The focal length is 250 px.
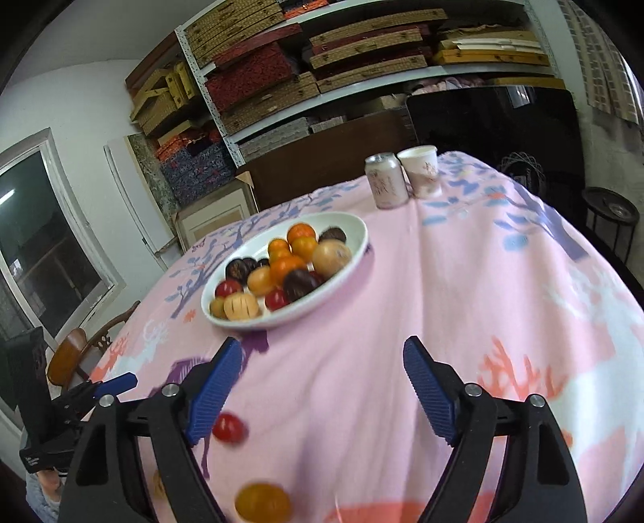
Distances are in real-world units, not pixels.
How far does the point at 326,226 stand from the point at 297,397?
278 millimetres

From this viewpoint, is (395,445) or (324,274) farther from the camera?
(324,274)

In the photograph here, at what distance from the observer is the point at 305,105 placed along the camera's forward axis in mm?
980

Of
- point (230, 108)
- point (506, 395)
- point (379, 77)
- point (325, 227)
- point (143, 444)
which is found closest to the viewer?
point (506, 395)

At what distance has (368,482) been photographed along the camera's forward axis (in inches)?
4.48

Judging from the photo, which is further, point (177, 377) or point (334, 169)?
point (334, 169)

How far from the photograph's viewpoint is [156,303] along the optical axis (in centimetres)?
47.2

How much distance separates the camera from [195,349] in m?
0.298

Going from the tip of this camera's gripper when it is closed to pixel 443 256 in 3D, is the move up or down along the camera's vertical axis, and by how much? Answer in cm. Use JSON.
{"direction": "up", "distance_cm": 5.7}

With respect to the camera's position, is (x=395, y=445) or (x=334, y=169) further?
(x=334, y=169)

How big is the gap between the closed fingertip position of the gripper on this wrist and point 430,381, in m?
0.063

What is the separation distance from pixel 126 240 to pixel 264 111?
42.05 inches

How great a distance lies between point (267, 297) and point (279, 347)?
6.0 cm

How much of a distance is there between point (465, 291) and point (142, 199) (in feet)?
5.597

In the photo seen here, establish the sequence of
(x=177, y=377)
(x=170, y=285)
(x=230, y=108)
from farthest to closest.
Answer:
(x=230, y=108) > (x=170, y=285) > (x=177, y=377)

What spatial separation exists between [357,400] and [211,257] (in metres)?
0.503

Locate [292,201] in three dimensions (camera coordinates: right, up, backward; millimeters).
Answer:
(-84, 195, -640)

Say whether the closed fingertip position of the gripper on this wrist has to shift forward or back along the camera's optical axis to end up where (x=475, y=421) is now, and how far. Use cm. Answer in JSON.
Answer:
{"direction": "back", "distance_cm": 7.5}

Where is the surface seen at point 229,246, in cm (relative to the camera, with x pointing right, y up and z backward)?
(-22.8, 7.0, -56.7)

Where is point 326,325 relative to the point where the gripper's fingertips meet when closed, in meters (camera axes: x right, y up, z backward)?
(0.002, -0.016, -0.122)

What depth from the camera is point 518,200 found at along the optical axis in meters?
0.263

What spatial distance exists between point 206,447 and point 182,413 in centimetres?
17.0

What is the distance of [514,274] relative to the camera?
0.186 meters

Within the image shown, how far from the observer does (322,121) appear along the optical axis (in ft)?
3.585

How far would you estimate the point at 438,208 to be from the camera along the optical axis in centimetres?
35.0

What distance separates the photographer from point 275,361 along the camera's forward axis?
0.770 ft

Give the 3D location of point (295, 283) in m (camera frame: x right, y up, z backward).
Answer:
(-0.029, -0.009, -0.252)
